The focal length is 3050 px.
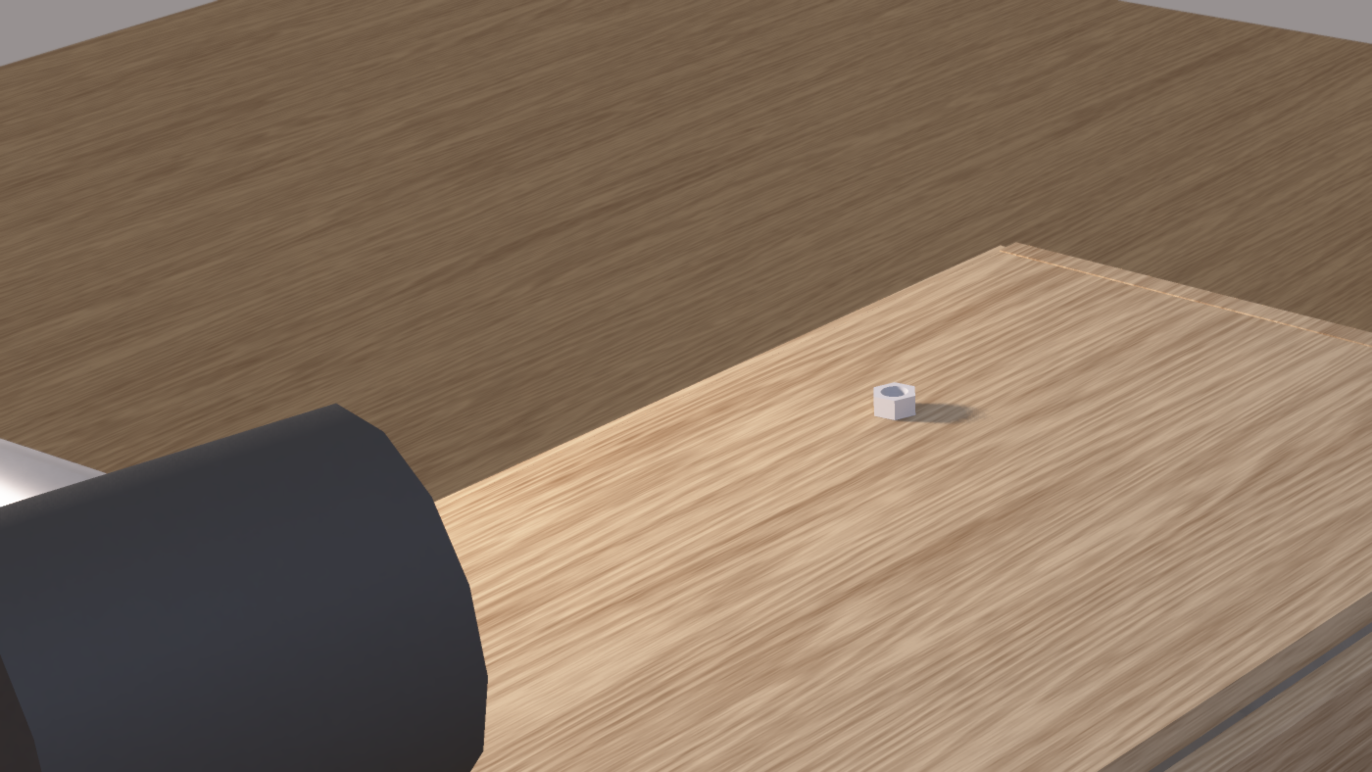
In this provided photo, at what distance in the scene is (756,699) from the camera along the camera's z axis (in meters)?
0.782

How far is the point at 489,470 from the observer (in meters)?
4.135

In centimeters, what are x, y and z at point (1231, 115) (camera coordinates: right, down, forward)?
(96.5, -47.9, 538.8)

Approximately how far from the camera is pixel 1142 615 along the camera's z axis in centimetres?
81.4

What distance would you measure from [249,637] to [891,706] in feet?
0.945

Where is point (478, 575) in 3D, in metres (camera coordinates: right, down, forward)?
(-0.058, 0.053, 0.857)

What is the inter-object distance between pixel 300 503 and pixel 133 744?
0.178 ft

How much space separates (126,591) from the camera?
0.513 metres

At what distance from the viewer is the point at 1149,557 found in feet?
2.774

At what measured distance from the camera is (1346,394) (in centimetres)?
94.3

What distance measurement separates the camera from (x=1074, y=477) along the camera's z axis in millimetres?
897

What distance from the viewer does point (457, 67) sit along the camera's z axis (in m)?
5.911

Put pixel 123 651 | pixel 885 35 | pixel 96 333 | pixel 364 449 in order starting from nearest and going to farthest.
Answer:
pixel 123 651 → pixel 364 449 → pixel 96 333 → pixel 885 35

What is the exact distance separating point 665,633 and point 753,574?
0.041m

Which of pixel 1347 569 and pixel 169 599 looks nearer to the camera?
pixel 169 599

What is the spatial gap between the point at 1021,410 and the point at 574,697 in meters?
0.218

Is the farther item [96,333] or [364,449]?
[96,333]
